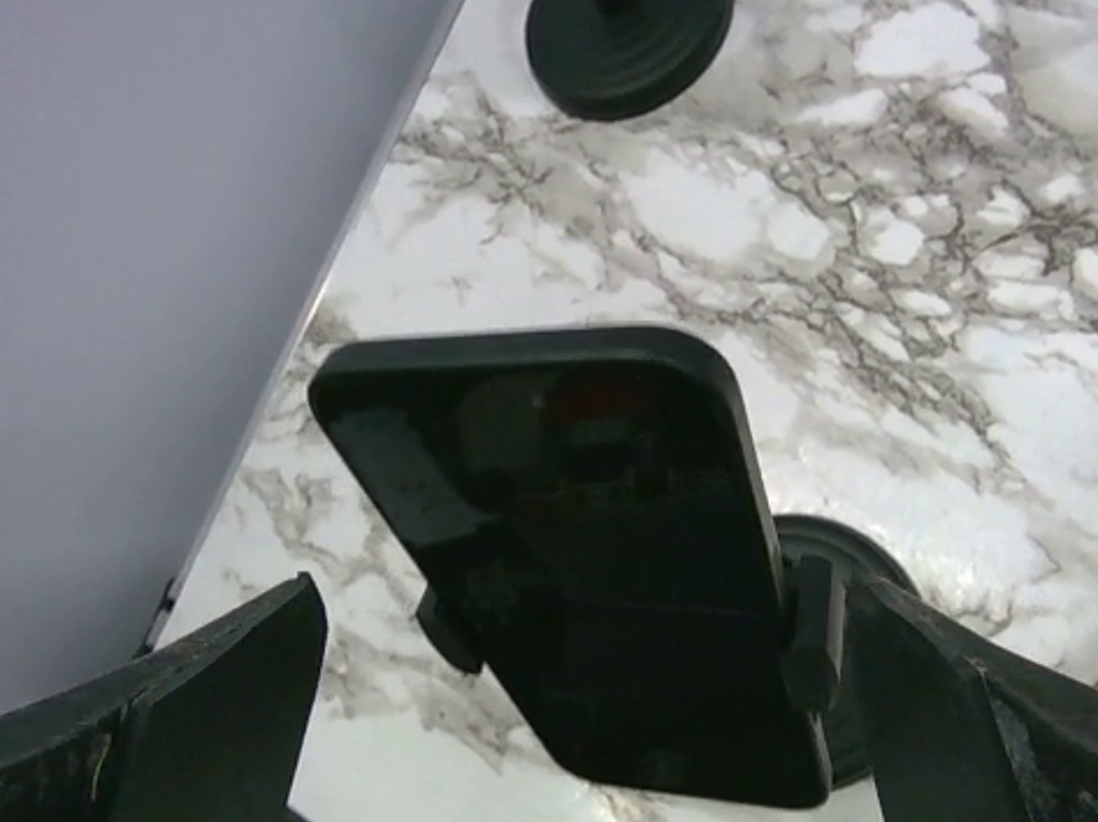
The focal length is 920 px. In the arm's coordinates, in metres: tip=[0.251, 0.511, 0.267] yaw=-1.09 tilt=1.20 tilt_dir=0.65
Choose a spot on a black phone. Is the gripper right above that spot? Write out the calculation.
Black phone: pixel (562, 477)
Where the gripper would land: (634, 622)
Offset right in the image ≈ 0.001 m
Offset up in the image ≈ 0.019 m
Image right, in the arm's axes = (cos(yaw), sin(yaw)) = (cos(-1.09), sin(-1.09)) = (0.462, -0.887)
Image up, in the arm's axes = (-sin(yaw), cos(yaw)) = (0.887, 0.462)
Move = offset right * image right + offset up * image up = 0.001 * (0.462, -0.887) + 0.019 * (0.887, 0.462) = (0.017, 0.008) m
Goal = tip + move = (0.251, 0.511) + (0.017, 0.008) = (0.268, 0.519) m
Length of the move = sqrt(0.017^2 + 0.008^2) = 0.019 m
Lined up (within 0.02 m)? 0.019 < 0.02, so yes
